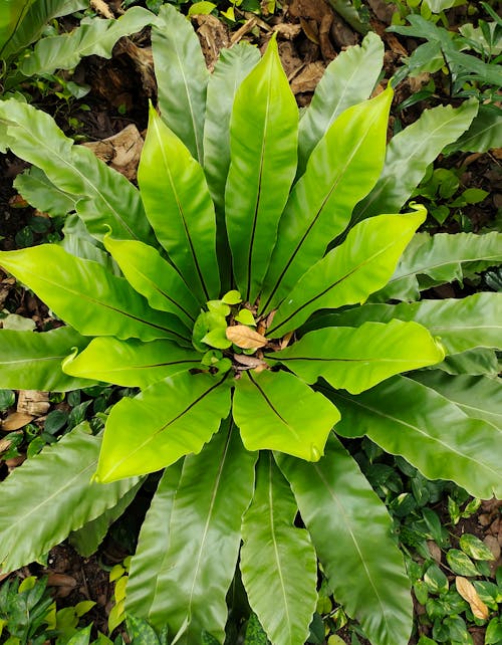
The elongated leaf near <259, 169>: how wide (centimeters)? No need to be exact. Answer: Somewhere near 9 cm.
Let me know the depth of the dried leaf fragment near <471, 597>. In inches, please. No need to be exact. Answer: Somewhere near 47 in.
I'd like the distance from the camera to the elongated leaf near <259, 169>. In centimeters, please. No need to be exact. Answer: 101 cm from the camera.
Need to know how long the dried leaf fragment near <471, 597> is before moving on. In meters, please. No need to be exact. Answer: Looks like 0.09 m.
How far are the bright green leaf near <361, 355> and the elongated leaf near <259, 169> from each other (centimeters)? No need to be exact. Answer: Somewhere around 31 cm.
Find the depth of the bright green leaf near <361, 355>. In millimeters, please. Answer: 916 mm or so.
